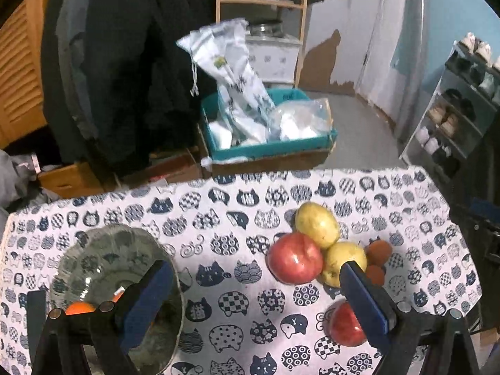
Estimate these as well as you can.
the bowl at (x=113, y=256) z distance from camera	29.5 cm
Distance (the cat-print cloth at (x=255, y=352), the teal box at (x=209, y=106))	60.9 cm
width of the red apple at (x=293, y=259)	7.0 cm
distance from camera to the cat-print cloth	21.2 cm
